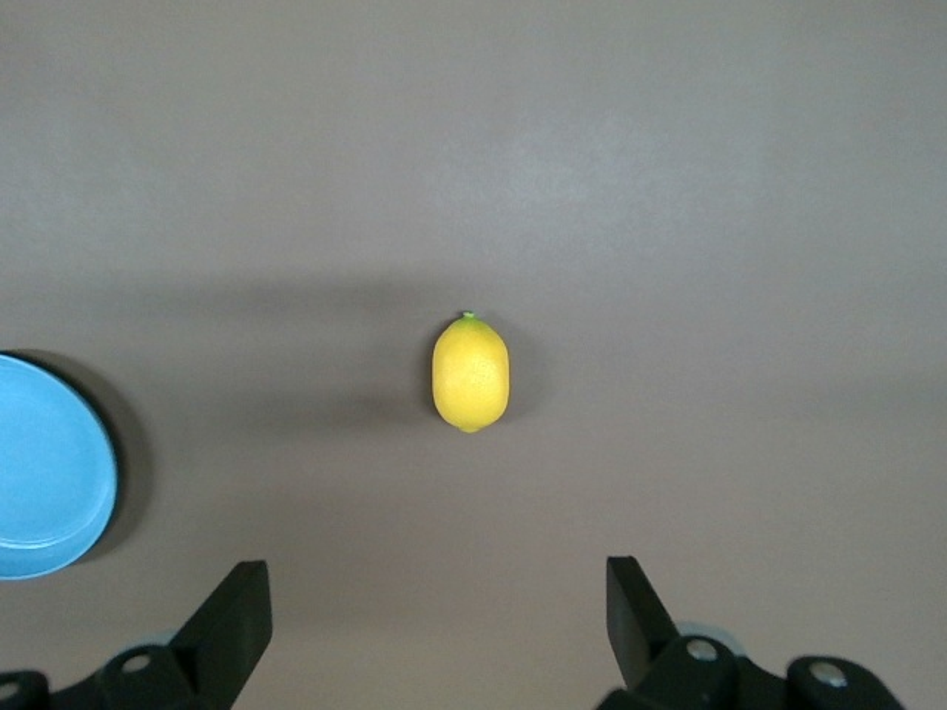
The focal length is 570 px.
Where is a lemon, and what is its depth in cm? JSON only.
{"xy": [471, 358], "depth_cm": 42.1}
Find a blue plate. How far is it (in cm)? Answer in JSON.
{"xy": [56, 454], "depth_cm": 48.3}
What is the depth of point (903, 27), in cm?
42.6
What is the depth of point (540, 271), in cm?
46.3
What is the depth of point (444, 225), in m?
0.455
